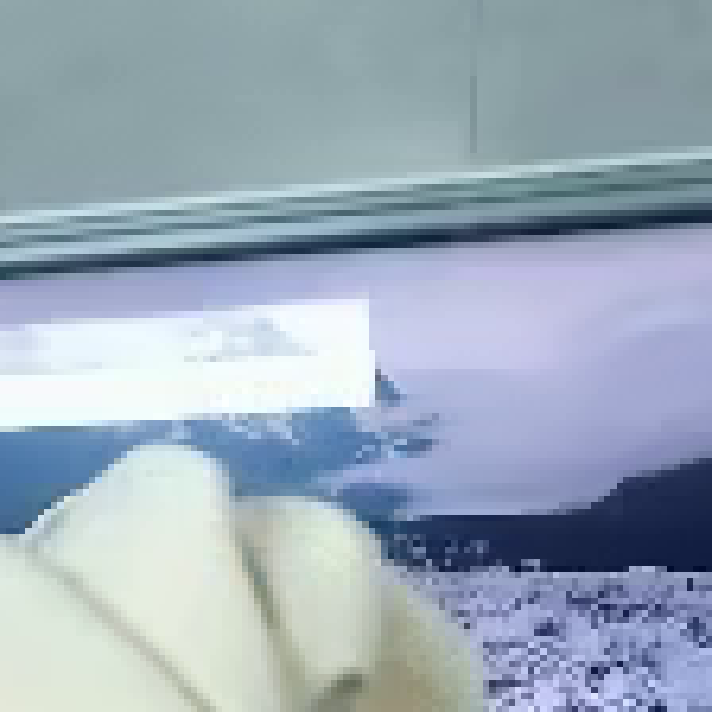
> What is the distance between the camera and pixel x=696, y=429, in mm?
850 mm.
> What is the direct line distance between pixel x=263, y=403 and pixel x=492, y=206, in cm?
19.0 cm.
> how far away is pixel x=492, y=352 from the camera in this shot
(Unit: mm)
880 mm.
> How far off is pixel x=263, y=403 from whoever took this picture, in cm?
86.2 cm.
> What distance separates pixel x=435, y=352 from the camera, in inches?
34.8 in.
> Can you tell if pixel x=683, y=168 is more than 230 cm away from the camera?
No.
